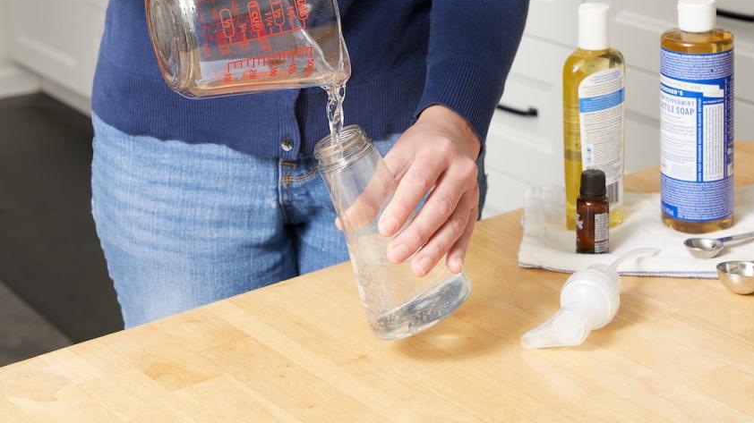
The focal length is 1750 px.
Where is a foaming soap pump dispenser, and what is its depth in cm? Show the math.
Location: (583, 305)
Endpoints: (526, 348), (655, 248)
Size in the image = sqrt((655 - 526)^2 + (348 - 248)^2) = 163 px
Physical size ≈ 11.6 cm
Distance = focal length * physical size / size in the image = 1750 * 11.6 / 163 = 124.5 cm
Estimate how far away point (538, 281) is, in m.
1.325
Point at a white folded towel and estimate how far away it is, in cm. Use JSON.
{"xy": [670, 241], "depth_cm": 137.1}
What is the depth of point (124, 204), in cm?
148.9
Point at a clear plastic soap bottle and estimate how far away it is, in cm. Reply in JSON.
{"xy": [698, 121], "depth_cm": 135.6}
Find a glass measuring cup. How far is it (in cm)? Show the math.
Location: (247, 14)
Endpoints: (149, 29), (335, 0)
Size in the image = sqrt((335 - 149)^2 + (29 - 0)^2) = 188 px
Physical size ≈ 13.4 cm
Distance = focal length * physical size / size in the image = 1750 * 13.4 / 188 = 124.7 cm
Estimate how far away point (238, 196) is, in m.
1.458
